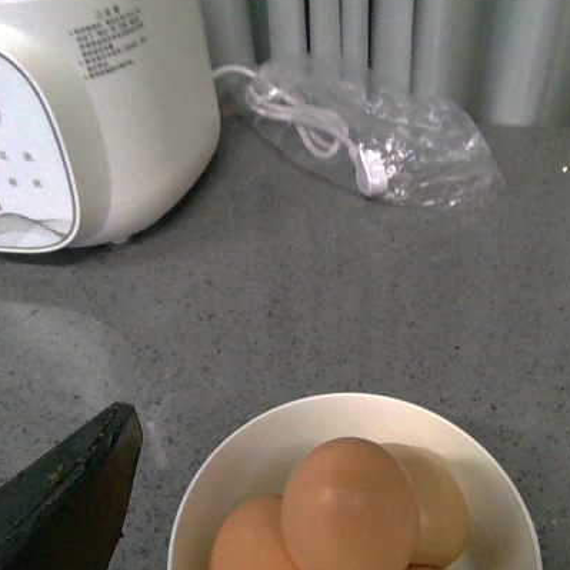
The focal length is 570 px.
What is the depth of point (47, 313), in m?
0.35
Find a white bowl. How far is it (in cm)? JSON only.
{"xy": [252, 465], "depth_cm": 21.9}
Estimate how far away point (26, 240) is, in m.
0.35
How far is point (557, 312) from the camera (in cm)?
33.7
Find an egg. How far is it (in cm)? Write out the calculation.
Position in the image: (350, 509)
Edges: (282, 517), (417, 517)
Span in the image = 417 - 282 = 135 px
True span ≈ 4.0 cm
Depth = focal length * true span / span in the image = 570 * 4.0 / 135 = 16.9 cm
